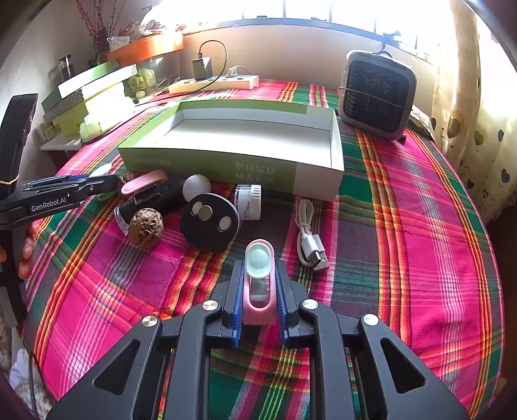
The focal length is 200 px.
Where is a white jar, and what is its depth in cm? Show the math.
Position in the image: (249, 202)
Endpoints: (247, 220), (248, 184)
Apparent size = sqrt((248 - 247)^2 + (220 - 184)^2) = 36 px
Physical size ≈ 2.7 cm
Distance = focal length * physical size / apparent size = 200 * 2.7 / 36 = 15.0 cm
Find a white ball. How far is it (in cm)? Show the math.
Position in the image: (196, 187)
Endpoints: (182, 192), (208, 180)
Apparent size = sqrt((208 - 182)^2 + (192 - 180)^2) = 29 px
Physical size ≈ 2.4 cm
Distance = focal length * physical size / apparent size = 200 * 2.4 / 29 = 16.6 cm
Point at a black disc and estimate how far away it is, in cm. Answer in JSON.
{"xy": [210, 223], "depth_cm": 13.6}
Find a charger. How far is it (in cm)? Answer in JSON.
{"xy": [202, 69], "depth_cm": 41.4}
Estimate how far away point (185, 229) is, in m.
0.14
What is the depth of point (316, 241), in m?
0.14
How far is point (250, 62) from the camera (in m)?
0.51
